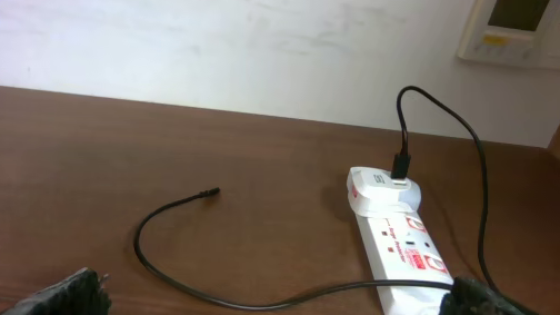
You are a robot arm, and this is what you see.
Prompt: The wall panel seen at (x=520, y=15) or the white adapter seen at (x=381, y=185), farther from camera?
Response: The wall panel.

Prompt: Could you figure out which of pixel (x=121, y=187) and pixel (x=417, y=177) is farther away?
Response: Pixel (x=417, y=177).

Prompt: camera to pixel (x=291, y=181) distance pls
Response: 45.5 cm.

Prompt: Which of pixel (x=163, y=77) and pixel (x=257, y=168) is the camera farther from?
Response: Pixel (x=163, y=77).

